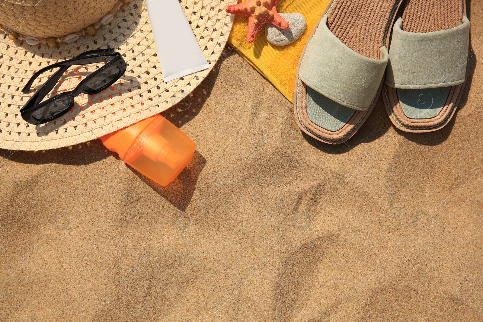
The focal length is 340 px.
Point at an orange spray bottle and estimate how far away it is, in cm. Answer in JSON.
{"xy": [153, 148], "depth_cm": 41.8}
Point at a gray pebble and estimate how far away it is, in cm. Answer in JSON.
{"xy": [287, 33], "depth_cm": 45.4}
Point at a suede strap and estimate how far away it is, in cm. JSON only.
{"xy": [341, 70], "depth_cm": 42.7}
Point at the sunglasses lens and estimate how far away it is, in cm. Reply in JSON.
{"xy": [52, 108], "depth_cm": 40.8}
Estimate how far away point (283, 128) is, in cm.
46.7
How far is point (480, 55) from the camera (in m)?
0.468
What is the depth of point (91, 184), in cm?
44.7
